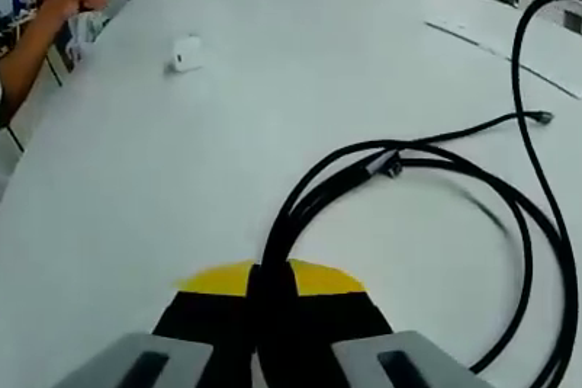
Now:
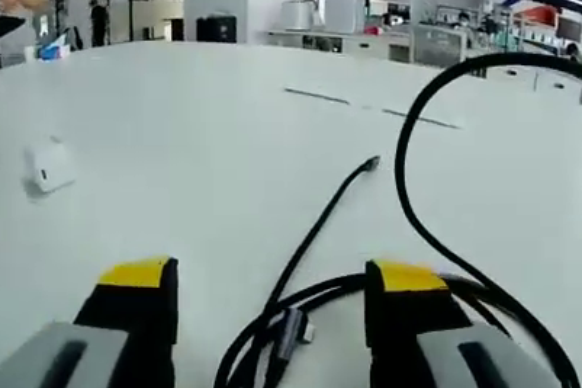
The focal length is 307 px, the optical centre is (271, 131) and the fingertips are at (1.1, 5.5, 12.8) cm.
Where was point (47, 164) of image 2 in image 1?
[182, 51]
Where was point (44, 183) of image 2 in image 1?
[178, 65]
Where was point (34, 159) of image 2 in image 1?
[173, 46]
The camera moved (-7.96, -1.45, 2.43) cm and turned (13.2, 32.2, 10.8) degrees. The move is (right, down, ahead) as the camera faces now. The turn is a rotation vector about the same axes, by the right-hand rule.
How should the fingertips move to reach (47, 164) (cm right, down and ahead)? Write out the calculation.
Match in image 1: (182, 51)
Lens distortion: too large to triangulate
Depth by eye ~ 19.4 cm
Right of the camera ~ -17.8 cm
Down from the camera ~ 2.7 cm
From the fingertips = (right, down, depth) - fingertips = (-17.8, 2.7, 19.4) - (1.1, 5.5, 12.8) = (-18.9, -2.8, 6.6) cm
Would the fingertips close on that exact spot? no
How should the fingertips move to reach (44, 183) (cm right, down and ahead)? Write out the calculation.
Match in image 1: (178, 65)
Lens distortion: too large to triangulate
Depth by eye ~ 19.3 cm
Right of the camera ~ -18.2 cm
Down from the camera ~ 4.2 cm
From the fingertips = (right, down, depth) - fingertips = (-18.2, 4.2, 19.3) - (1.1, 5.5, 12.8) = (-19.3, -1.3, 6.5) cm
Would the fingertips close on that exact spot? no
